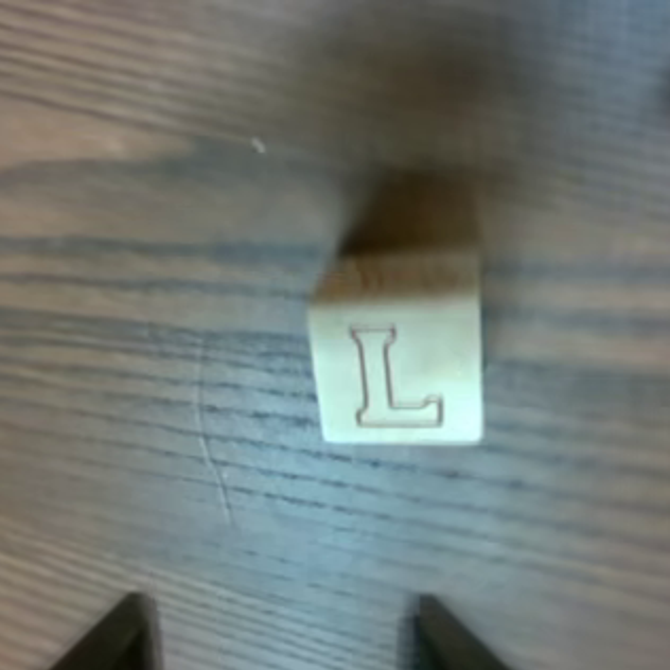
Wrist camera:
Operator: The pale block located at (395, 314) — how wide is it in reality?
[A] 2.9 cm
[B] 4.1 cm
Robot: A
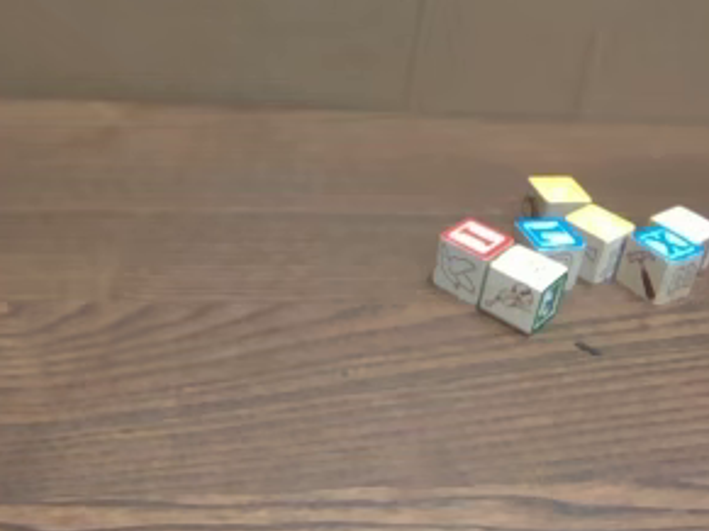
Operator: The dog block located at (663, 256) — how wide is it in reality?
[A] 2.0 cm
[B] 4.0 cm
[C] 1.0 cm
[D] 7.8 cm
Robot: B
